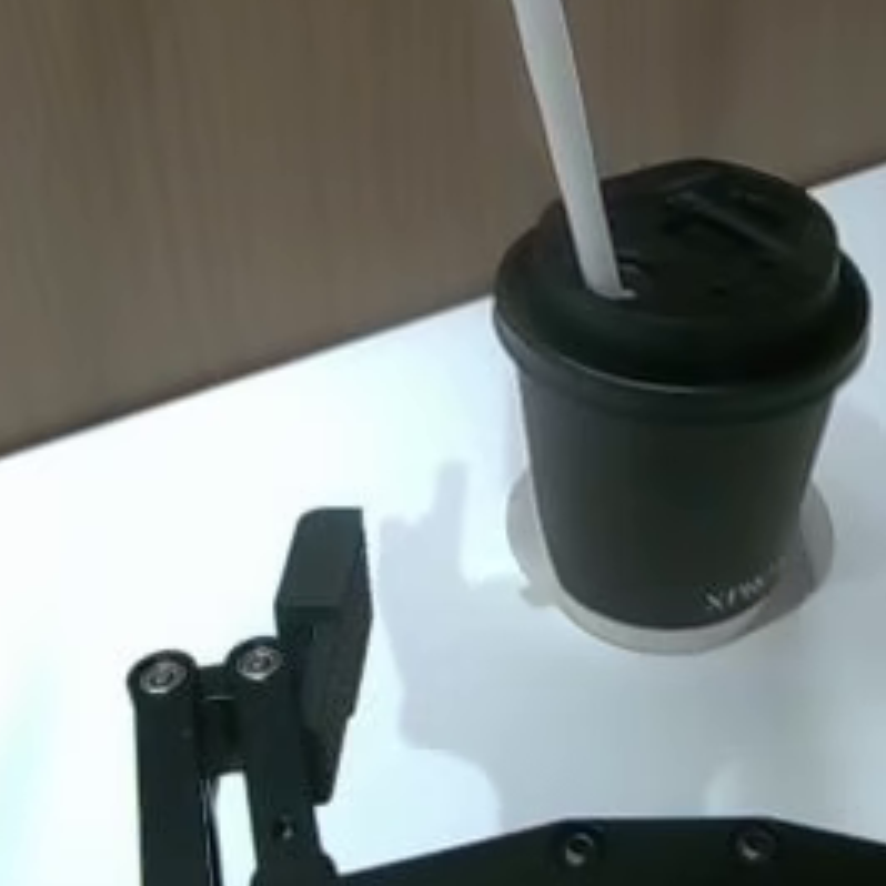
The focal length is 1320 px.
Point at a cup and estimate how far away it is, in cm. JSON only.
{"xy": [677, 398], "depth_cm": 28.6}
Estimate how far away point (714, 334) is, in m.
0.291
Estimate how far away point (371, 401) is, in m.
0.450
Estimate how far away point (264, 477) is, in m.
0.413
